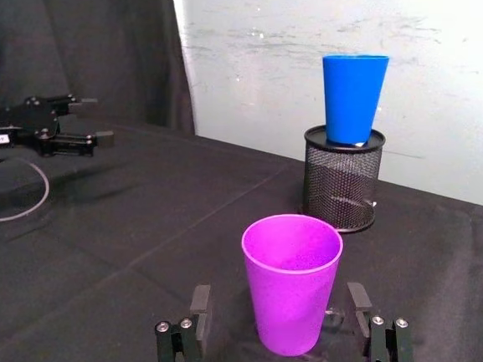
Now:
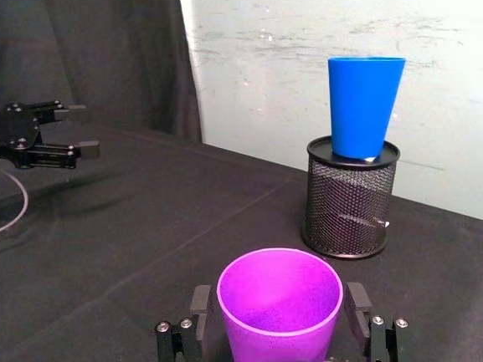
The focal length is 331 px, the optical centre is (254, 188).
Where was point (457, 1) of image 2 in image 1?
[435, 3]
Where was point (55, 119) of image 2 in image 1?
[68, 111]
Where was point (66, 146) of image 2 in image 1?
[84, 136]
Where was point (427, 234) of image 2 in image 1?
[409, 212]
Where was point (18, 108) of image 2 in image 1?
[37, 101]
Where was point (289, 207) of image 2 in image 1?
[286, 191]
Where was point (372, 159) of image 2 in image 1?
[361, 144]
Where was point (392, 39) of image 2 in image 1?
[376, 38]
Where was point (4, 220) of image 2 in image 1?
[23, 206]
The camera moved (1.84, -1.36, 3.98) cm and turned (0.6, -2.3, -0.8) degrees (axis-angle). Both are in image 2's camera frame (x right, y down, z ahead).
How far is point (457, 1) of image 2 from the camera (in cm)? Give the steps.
Same point in image 1: (435, 3)
Lens distortion: small
With the camera's turn undone = (435, 3) rotated by (-0.6, 2.3, 0.8) degrees = (454, 6)
Parallax in y = 6 - 1 = 5 px, too small to triangulate
Depth by eye: about 53.0 cm
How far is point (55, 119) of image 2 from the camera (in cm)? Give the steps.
Same point in image 1: (68, 111)
Lens distortion: small
With the camera's turn undone = (68, 111) rotated by (-0.6, 2.3, 0.8) degrees = (87, 114)
Parallax in x = 87 - 55 = 32 px
Pixels from centre = 87 - 254 = -167 px
Depth = (focal length * move right - pixels from centre * move ahead) / parallax = (331 * 1.84 - (-167) * 3.98) / 32 = (609.04 - (-664.66)) / 32 = 1273.7 / 32 = 39.8 cm
